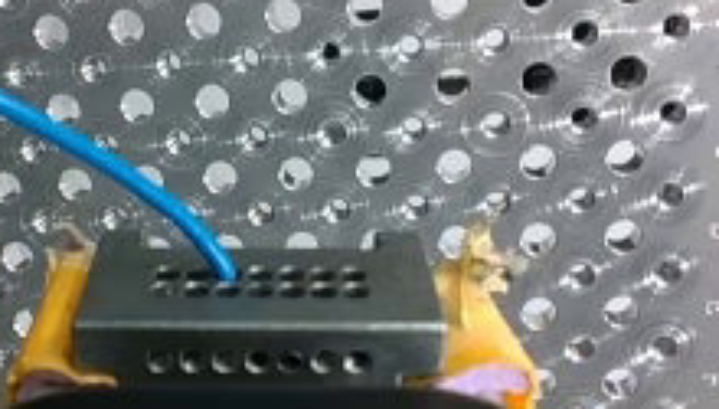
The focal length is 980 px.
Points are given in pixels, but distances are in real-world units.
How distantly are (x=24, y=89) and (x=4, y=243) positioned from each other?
0.147 feet

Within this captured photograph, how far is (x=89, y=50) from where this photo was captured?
9.79 inches

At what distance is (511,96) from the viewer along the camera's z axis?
247 mm

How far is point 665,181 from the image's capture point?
0.251m

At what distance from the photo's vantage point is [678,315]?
26.1cm

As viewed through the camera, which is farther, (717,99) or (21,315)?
(21,315)

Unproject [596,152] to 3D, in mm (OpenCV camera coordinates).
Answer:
(58, -13, 250)

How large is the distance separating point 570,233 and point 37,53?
0.476ft

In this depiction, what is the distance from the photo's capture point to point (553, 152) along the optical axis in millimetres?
251

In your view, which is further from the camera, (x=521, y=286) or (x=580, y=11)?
(x=521, y=286)

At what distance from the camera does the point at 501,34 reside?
0.244m

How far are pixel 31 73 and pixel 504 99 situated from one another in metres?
0.122

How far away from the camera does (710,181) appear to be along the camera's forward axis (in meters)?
0.250

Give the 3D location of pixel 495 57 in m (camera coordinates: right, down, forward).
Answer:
(0.033, -0.036, 0.245)

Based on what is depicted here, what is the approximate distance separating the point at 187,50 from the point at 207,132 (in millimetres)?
22

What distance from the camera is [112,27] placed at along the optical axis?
24.7cm

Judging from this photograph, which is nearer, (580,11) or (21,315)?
(580,11)

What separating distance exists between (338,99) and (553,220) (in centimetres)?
6.3

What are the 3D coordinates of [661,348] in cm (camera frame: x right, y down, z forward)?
(7.8, 3.7, 26.4)

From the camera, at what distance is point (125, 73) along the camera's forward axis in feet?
0.821

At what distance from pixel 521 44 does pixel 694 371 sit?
0.097 metres
